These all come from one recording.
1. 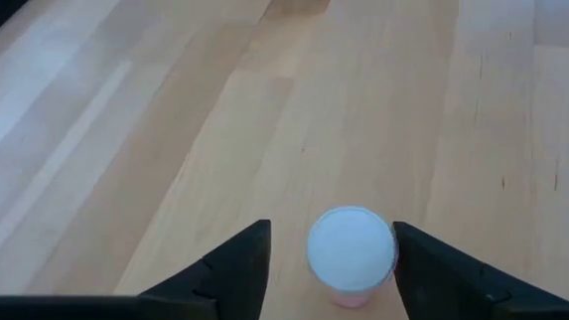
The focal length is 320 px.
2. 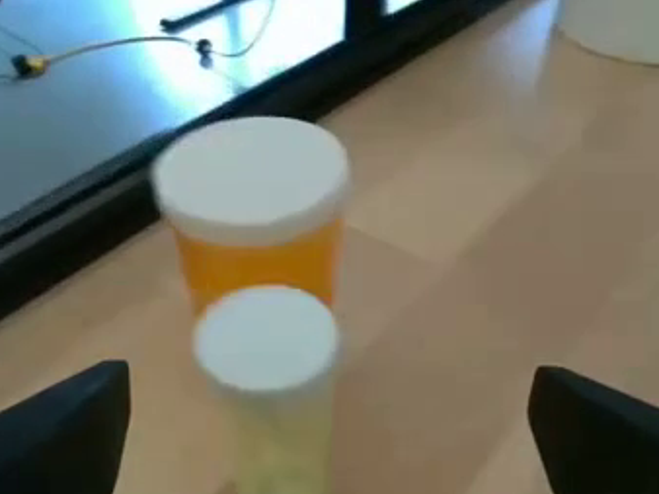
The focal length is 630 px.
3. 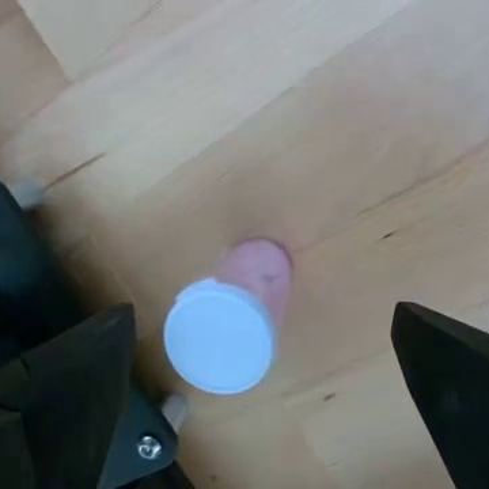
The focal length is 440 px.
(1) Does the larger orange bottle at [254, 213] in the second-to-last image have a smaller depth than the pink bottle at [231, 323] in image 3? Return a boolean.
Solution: False
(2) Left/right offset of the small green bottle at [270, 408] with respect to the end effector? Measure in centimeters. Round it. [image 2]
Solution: Left: 1 cm.
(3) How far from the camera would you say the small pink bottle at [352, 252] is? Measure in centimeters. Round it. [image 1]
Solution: 10 cm.
